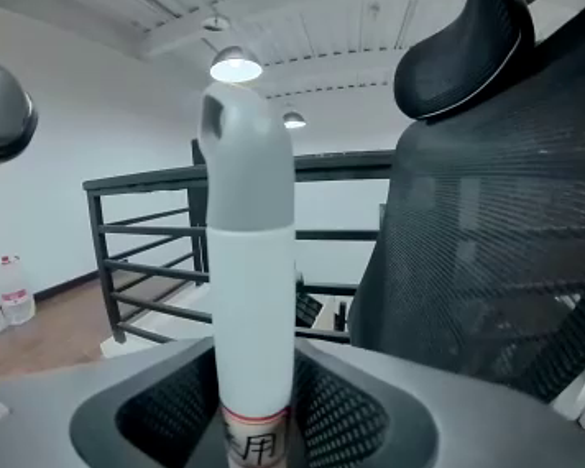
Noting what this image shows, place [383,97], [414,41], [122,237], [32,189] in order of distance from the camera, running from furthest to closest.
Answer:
1. [383,97]
2. [414,41]
3. [122,237]
4. [32,189]

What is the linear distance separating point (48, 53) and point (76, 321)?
7.931 feet

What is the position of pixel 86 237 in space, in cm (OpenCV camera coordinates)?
(-205.8, 6.0, 199.1)

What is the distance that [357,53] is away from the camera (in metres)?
3.53

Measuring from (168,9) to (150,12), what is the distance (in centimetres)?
22.4

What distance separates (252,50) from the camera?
3.22 meters

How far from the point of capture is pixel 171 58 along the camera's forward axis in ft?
9.40

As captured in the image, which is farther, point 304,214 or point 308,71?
point 304,214

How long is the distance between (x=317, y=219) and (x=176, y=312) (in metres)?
4.51

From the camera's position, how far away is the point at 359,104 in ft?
16.50

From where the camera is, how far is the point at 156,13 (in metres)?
1.98

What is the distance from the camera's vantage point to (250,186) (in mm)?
67

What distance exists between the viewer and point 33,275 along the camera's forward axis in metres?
1.45

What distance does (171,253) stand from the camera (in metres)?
3.14

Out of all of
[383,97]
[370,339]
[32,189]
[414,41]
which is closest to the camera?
[370,339]

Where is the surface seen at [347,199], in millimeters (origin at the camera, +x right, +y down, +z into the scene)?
(1148, -707, 5117)

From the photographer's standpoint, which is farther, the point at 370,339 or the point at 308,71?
the point at 308,71

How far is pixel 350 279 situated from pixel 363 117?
3.52 meters

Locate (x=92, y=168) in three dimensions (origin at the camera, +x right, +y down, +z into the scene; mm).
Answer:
(-2024, -661, 1993)

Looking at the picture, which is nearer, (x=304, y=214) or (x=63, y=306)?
(x=63, y=306)

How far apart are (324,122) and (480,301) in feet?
18.64

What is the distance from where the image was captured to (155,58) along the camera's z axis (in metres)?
2.57

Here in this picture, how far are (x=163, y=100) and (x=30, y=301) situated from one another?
2.89m
